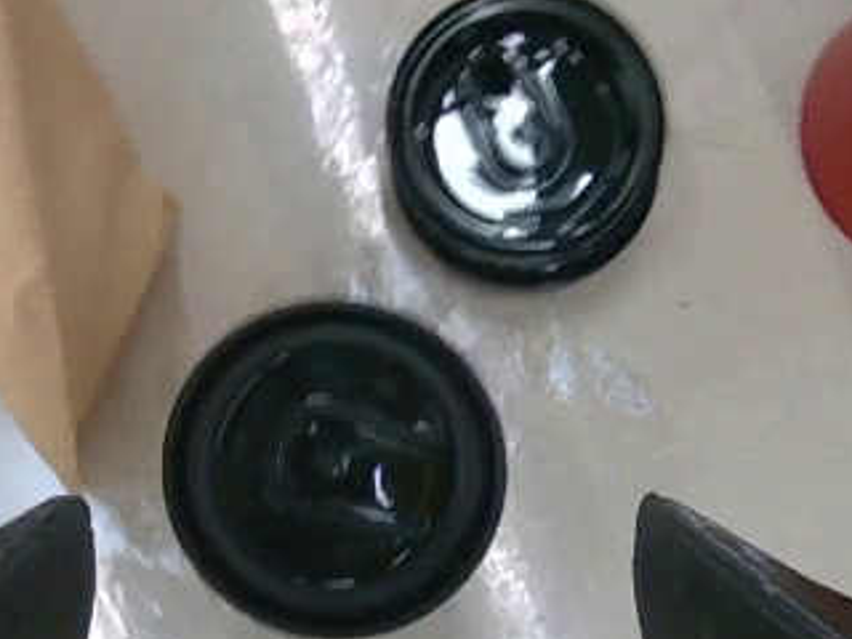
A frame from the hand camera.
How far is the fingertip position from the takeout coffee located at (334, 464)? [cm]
11.1 cm.
